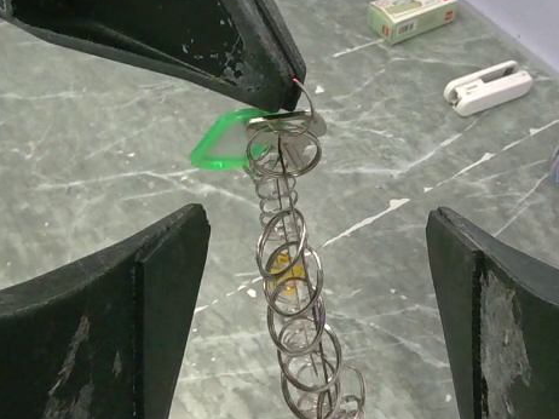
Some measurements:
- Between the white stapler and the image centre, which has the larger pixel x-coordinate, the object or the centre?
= the object
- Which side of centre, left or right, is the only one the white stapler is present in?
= right
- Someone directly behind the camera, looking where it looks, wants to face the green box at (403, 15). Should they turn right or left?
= right
